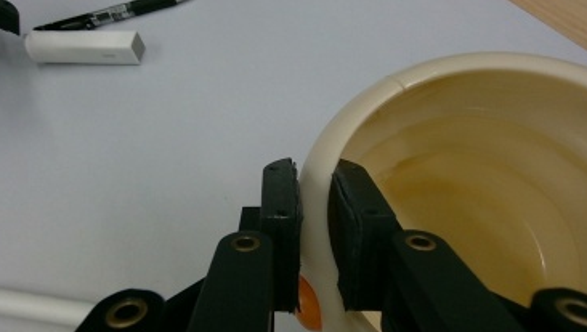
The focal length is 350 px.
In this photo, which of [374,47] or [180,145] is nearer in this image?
[180,145]

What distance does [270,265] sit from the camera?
6.4cm

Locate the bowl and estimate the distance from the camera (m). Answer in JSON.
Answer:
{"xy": [502, 182], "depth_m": 0.164}

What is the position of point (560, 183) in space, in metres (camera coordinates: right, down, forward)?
(0.105, 0.007, 0.141)

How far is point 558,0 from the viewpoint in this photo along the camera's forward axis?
301mm

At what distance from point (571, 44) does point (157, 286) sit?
315 mm

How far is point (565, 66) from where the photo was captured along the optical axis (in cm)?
10.3

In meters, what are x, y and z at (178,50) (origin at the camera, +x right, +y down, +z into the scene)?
(-0.092, -0.093, 0.276)

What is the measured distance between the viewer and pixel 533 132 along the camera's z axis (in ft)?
0.444

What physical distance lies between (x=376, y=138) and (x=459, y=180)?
0.054m

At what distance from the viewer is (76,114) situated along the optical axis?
0.251 meters

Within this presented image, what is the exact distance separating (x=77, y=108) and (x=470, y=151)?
26.2 centimetres

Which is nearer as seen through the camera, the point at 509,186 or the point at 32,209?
the point at 509,186

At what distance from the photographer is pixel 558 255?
0.481 ft

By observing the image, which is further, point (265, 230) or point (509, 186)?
point (509, 186)

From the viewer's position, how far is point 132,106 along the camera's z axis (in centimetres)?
25.1

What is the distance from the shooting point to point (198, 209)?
0.209 meters

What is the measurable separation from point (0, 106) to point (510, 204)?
1.140 ft
